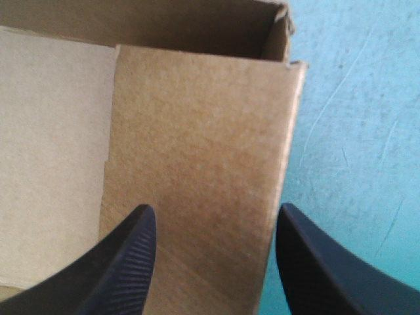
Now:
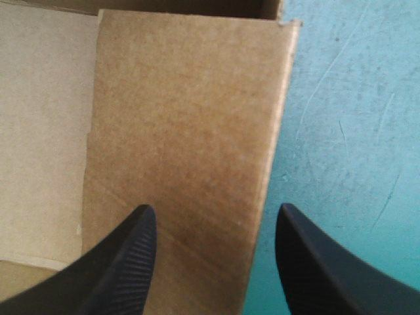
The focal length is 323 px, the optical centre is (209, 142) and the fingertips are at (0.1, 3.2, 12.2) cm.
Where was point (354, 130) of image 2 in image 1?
[357, 158]
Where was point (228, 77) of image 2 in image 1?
[238, 115]
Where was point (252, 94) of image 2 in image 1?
[260, 132]
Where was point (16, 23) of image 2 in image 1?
[24, 52]
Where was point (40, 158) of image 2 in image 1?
[47, 185]
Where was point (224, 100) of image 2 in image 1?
[234, 137]
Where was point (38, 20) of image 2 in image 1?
[46, 49]
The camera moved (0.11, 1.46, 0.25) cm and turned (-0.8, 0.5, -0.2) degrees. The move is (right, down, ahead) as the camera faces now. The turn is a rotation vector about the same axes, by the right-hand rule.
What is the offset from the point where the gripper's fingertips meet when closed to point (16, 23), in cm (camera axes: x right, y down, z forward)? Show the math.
Same point in image 1: (24, 52)
Lens distortion: small
Without the rotation = (24, 52) rotated by (0.8, -0.5, 0.2) degrees = (20, 46)
Shift in y = 46 - 23 = 23 px
Pixels from centre = 46 - 142 = -96 px
Depth = (focal length * move down - pixels from centre * move ahead) / shift = (323 * 1.46 - (-96) * 0.25) / 23 = (471.58 - (-24)) / 23 = 495.58 / 23 = 21.5 cm
Right of the camera: about -12.6 cm
Down from the camera: about -7.9 cm
Offset = (right, down, depth) - fingertips = (-12.6, -7.9, 21.5) - (0.1, 3.2, 12.2) = (-12.7, -11.1, 9.3) cm
Between the fingers? no
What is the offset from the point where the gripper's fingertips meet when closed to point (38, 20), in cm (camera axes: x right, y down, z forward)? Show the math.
Same point in image 1: (46, 49)
Lens distortion: small
Without the rotation = (46, 49) rotated by (0.8, -0.5, 0.2) degrees = (42, 43)
Shift in y = 43 - 20 = 23 px
Pixels from centre = 43 - 142 = -99 px
Depth = (focal length * move down - pixels from centre * move ahead) / shift = (323 * 1.46 - (-99) * 0.25) / 23 = (471.58 - (-24.75)) / 23 = 496.33 / 23 = 21.6 cm
Right of the camera = (x - centre x) * depth / focal length = (38 - 209) * 21.6 / 323 = -11.4 cm
Down from the camera = (y - centre y) * depth / focal length = (20 - 142) * 21.6 / 323 = -8.2 cm
Offset = (right, down, depth) - fingertips = (-11.4, -8.2, 21.6) - (0.1, 3.2, 12.2) = (-11.5, -11.4, 9.4) cm
Between the fingers? no
